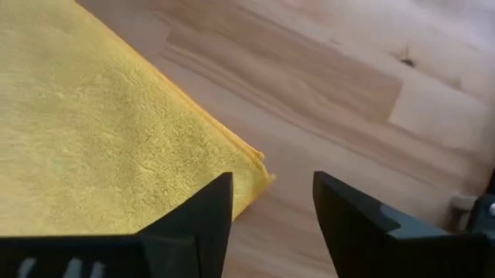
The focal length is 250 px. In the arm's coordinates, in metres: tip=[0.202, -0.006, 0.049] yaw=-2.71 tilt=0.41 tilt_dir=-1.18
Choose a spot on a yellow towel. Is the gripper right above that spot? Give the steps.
Yellow towel: at (114, 147)
Spot straight below the gripper: (265, 171)
Offset right in the image ≈ -0.103 m
Offset up in the image ≈ 0.016 m
Image right, in the arm's axes = (cos(yaw), sin(yaw)) = (cos(-2.71), sin(-2.71)) = (-0.908, -0.418)
Image up, in the arm's axes = (-sin(yaw), cos(yaw)) = (0.418, -0.908)
Move = offset right × image right + offset up × image up = -0.103 × (-0.908, -0.418) + 0.016 × (0.418, -0.908) = (0.100, 0.029) m
Goal = tip + move = (0.202, -0.006) + (0.100, 0.029) = (0.302, 0.023) m
Length of the move = √(0.100² + 0.029²) = 0.104 m
Lined up (within 0.02 m)? 0.104 ≥ 0.02, so no
